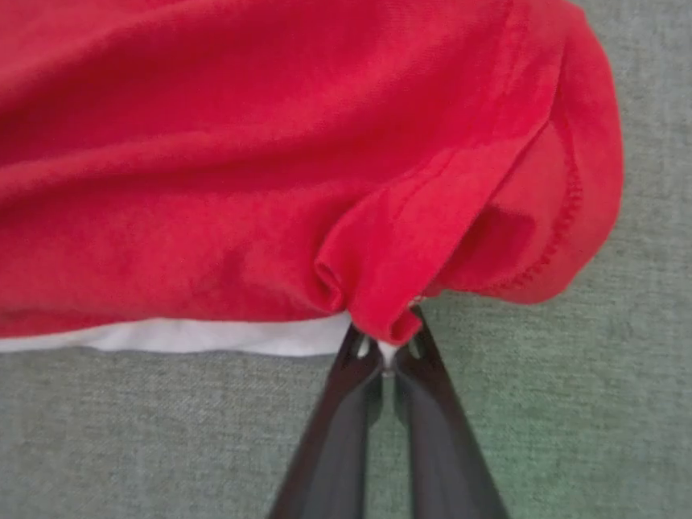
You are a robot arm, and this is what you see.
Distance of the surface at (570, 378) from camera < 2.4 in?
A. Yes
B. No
B.

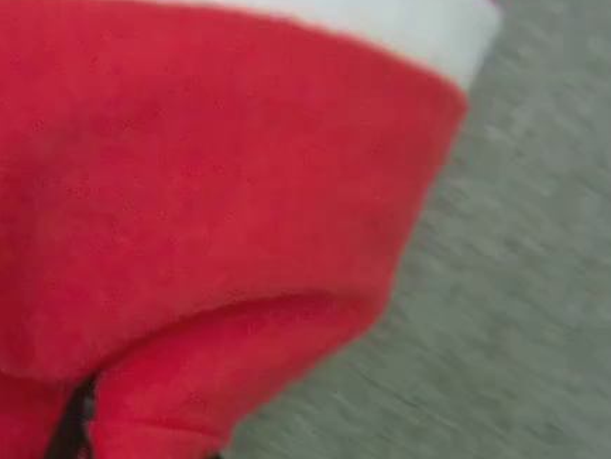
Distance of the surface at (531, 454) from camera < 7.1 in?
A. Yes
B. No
A.

